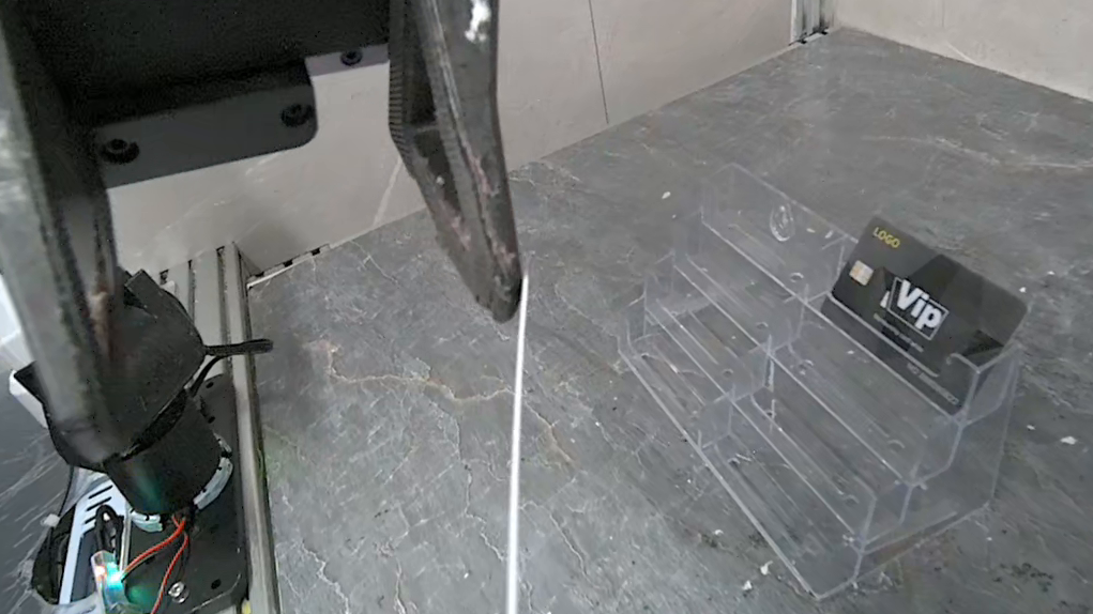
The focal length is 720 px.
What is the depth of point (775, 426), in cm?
41.7
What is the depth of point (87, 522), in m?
0.49
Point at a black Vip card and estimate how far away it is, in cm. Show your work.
Pixel: (912, 295)
Edge pixels: (844, 270), (993, 357)
Size in pixels = √((993 − 844)² + (357 − 270)²) = 173 px
True size ≈ 7.8 cm
Depth = focal length × true size / size in pixels = 720 × 7.8 / 173 = 32.5 cm
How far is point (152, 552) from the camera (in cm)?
43.0
